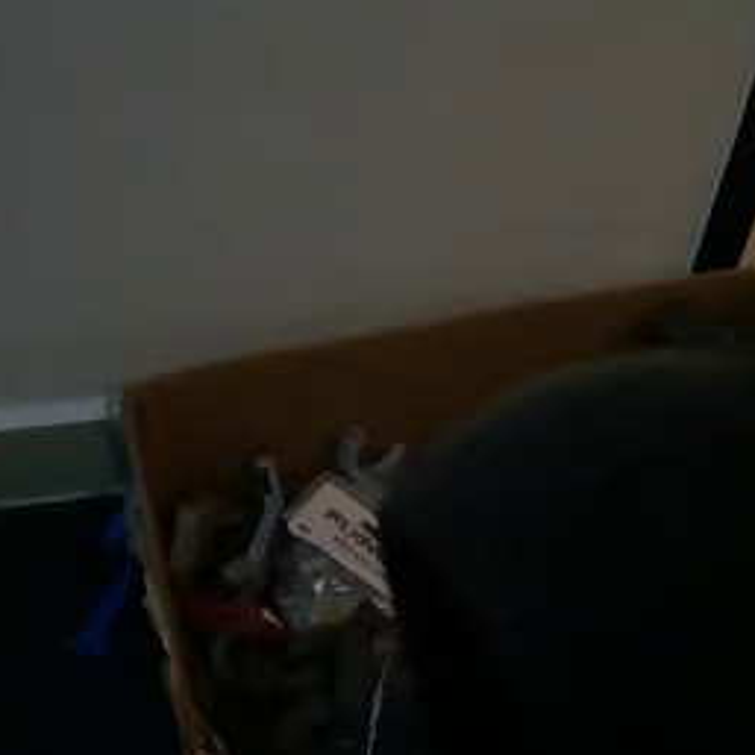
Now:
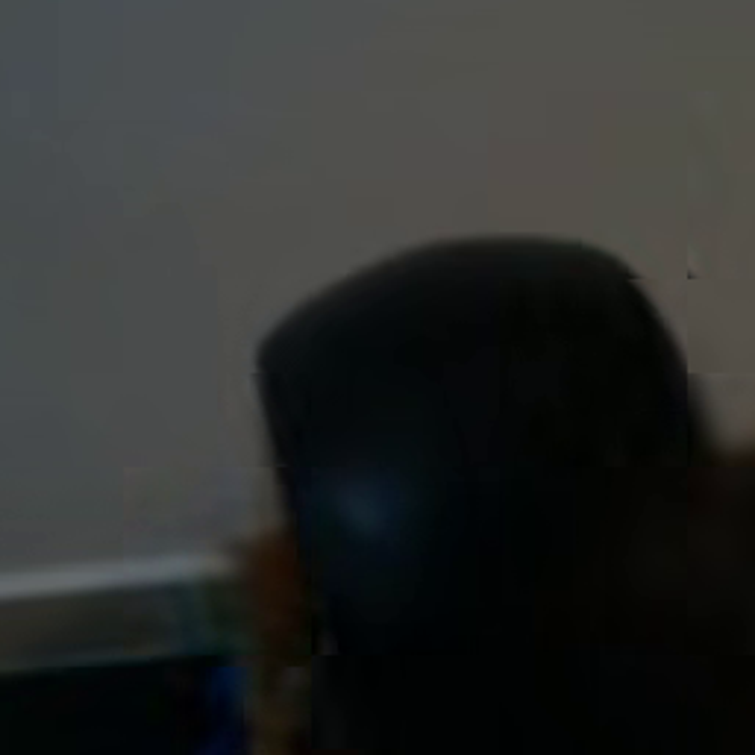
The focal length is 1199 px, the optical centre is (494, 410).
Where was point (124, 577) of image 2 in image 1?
[13, 423]
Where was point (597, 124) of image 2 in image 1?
out of view
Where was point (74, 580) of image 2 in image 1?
out of view
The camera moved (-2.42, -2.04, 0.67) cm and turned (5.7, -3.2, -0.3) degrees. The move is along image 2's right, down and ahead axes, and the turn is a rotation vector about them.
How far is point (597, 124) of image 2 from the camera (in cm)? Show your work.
Match in image 1: out of view, so can't triangulate
Estimated depth ≈ 50.4 cm
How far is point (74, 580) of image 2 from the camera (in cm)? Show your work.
Match in image 1: out of view, so can't triangulate
Estimated depth ≈ 67.0 cm
